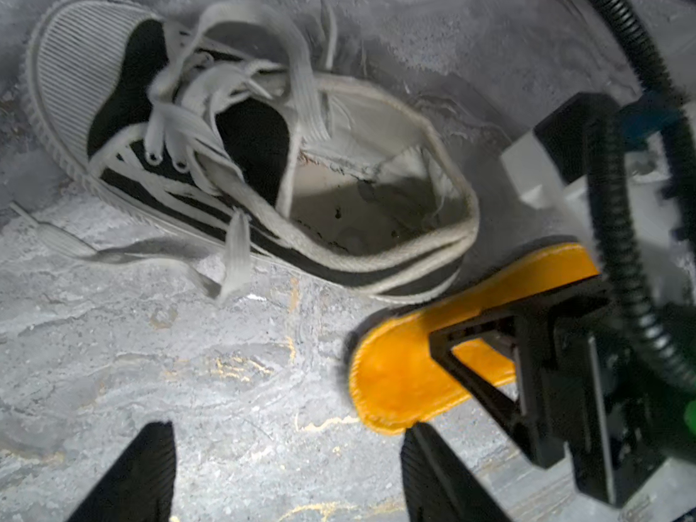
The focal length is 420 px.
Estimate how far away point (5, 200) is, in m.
0.221
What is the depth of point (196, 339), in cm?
23.8
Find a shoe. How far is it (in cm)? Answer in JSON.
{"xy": [277, 161], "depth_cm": 17.3}
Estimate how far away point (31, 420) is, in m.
0.219
